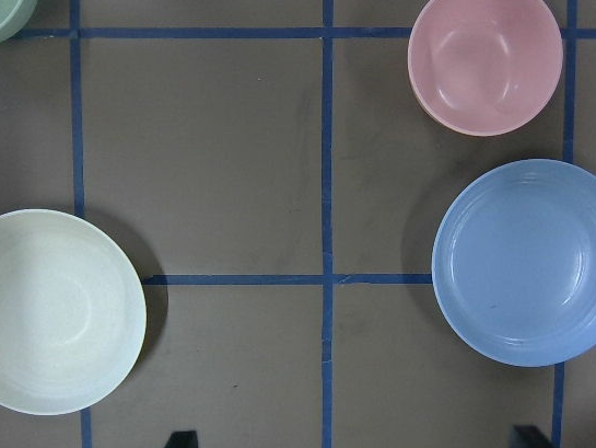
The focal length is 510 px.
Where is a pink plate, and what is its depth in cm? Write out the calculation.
Pixel: (483, 50)
Edges: (408, 64), (561, 64)
Apparent span = 561 - 408 = 153 px
Physical span ≈ 13.4 cm
Distance = focal length × physical span / apparent span = 510 × 13.4 / 153 = 44.7 cm
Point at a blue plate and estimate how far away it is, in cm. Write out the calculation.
Pixel: (535, 253)
Edges: (534, 160), (534, 365)
Apparent span = 365 - 160 = 205 px
Physical span ≈ 20.1 cm
Distance = focal length × physical span / apparent span = 510 × 20.1 / 205 = 50.0 cm
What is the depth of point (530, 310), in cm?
51.3
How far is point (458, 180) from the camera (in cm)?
50.6
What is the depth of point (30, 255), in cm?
50.0
